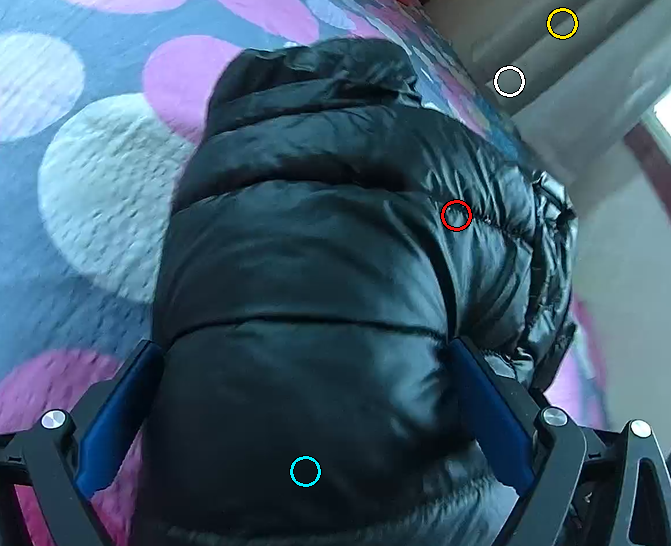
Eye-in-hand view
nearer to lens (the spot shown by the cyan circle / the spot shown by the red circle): The spot shown by the cyan circle
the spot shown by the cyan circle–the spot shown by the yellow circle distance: 93.3 cm
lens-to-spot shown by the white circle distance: 67.8 cm
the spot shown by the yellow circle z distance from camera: 53.3 cm
